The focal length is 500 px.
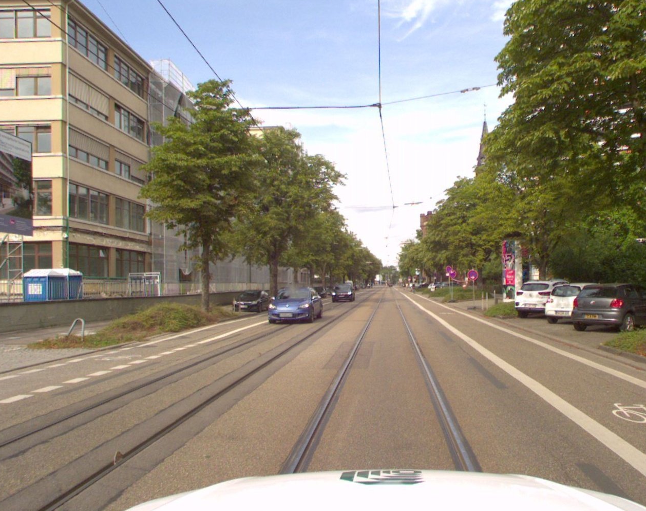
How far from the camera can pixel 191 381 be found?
8.09 metres

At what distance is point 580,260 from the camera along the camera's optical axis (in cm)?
3001

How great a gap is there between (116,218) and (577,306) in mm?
39652

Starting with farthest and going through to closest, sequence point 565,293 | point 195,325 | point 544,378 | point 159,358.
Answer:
point 195,325 > point 565,293 > point 159,358 > point 544,378

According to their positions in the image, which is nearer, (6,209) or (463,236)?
(6,209)

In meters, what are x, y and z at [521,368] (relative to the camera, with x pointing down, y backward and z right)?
(2.00, -8.47, 3.58)

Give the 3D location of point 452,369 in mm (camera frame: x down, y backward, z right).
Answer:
(1965, -8416, 2294)

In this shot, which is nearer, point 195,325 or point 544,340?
point 544,340

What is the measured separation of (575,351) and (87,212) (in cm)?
3654

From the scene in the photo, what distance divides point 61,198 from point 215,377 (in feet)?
104

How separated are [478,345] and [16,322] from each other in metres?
15.6

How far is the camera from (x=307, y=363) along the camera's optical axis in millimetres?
9737

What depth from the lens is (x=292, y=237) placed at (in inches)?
1647

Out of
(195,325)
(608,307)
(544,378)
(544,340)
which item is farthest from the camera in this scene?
(195,325)

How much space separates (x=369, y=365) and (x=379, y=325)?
29.9ft

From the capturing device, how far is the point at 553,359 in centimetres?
942

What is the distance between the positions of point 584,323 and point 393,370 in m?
9.24

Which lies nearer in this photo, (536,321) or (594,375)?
(594,375)

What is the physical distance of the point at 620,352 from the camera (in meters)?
9.59

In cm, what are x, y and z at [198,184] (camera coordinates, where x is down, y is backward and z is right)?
(-303, -2287, -533)

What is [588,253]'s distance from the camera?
29.0 meters

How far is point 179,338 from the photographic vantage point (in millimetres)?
16375

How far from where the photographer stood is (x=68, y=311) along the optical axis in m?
20.9
